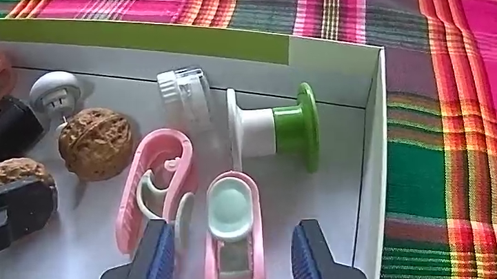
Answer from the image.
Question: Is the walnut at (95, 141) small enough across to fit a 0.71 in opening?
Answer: No

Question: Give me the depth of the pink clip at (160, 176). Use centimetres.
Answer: Approx. 15.4 cm

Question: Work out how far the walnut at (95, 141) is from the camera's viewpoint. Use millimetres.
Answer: Approx. 155 mm

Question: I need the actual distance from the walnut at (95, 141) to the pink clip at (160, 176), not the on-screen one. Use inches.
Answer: Approx. 1.1 in

